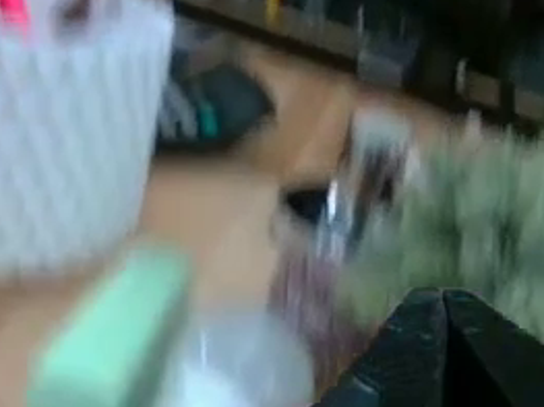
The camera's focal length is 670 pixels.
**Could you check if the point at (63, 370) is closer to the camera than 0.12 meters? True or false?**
False.

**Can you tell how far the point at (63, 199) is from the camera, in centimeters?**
Approximately 31.1 centimeters.

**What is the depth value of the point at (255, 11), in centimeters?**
Maybe 77.1 centimeters.

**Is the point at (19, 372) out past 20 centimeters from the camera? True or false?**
True.

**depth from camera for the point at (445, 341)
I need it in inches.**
Its depth is about 3.3 inches.

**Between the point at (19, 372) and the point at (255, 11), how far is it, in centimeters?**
57.7 centimeters or so.

